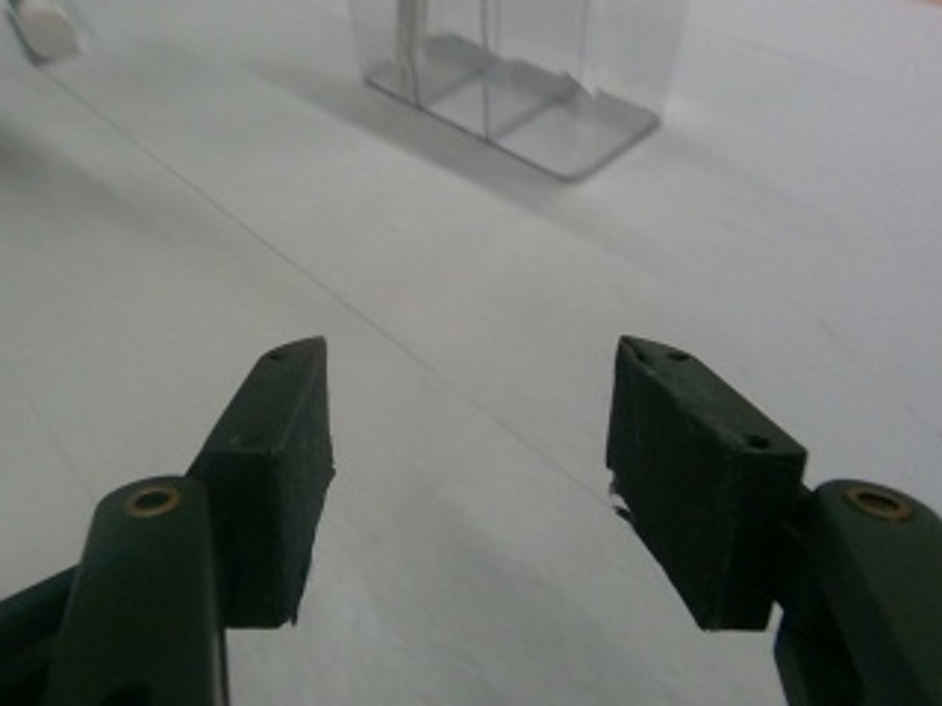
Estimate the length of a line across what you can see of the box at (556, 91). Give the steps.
Real size ≈ 12.3 cm
Edge pixels: (378, 91), (666, 91)
Size in pixels = 666 - 378 = 288 px
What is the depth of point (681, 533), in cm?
8.0
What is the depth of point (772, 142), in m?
0.238
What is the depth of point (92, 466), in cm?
17.8
